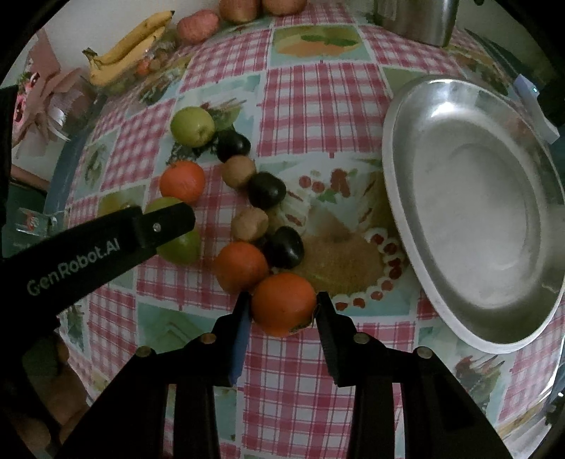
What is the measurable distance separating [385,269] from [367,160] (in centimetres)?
8.1

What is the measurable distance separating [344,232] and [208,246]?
0.339ft

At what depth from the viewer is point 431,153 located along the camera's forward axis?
5.17 inches

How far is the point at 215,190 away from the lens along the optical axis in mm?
171

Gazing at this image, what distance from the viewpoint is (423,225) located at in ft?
0.415

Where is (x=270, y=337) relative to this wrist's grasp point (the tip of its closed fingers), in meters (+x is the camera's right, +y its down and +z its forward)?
(-0.009, 0.030, 0.013)

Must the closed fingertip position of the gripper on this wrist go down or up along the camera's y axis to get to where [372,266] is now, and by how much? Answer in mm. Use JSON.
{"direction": "up", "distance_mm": 21}

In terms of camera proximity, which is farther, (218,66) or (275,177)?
(218,66)

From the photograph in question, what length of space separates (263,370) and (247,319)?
64mm

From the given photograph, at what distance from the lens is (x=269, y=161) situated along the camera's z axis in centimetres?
16.3

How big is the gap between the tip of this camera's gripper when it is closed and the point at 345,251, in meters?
0.053

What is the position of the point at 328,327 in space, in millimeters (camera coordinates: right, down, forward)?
(21, 37, 89)

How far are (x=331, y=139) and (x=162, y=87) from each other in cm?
27.4

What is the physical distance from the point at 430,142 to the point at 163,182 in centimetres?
21.8

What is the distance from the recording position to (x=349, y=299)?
0.135 metres

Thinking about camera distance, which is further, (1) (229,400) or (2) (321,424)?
(1) (229,400)

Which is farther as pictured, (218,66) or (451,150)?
(218,66)

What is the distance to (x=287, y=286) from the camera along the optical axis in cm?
10.7

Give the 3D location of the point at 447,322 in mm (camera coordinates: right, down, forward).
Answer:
(93, 45, 89)

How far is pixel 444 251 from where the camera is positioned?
0.396 feet

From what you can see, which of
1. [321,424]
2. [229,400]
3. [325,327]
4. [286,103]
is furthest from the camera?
[286,103]

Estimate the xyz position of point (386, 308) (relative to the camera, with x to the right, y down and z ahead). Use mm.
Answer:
(70, 44, 128)

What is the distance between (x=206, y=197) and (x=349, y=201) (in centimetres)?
11.5

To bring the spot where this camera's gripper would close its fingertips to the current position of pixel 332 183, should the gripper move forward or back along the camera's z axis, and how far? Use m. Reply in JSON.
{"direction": "forward", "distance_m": 0.019}

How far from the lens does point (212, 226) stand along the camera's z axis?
166mm

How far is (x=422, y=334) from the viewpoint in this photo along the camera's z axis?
117mm

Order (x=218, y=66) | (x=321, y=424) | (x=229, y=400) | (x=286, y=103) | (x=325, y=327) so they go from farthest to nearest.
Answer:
(x=218, y=66) > (x=286, y=103) > (x=229, y=400) > (x=321, y=424) > (x=325, y=327)
